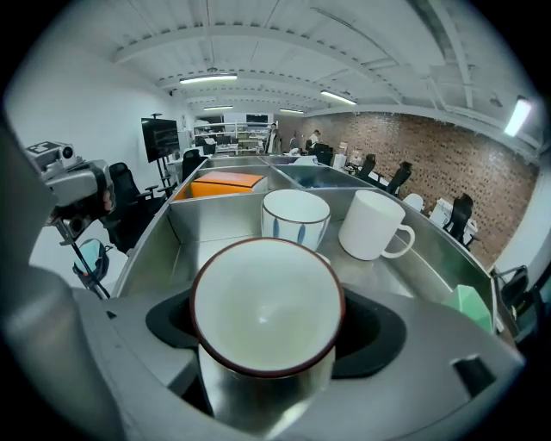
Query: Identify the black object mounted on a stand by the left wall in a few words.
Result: A flat-screen display
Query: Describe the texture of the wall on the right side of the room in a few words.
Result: Brown exposed brick
Query: Any idea how far the orange box at (x=226, y=181) is from the divider at (x=219, y=201)? (in m) Digits only.
Result: 0.085
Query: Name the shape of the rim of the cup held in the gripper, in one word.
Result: Round
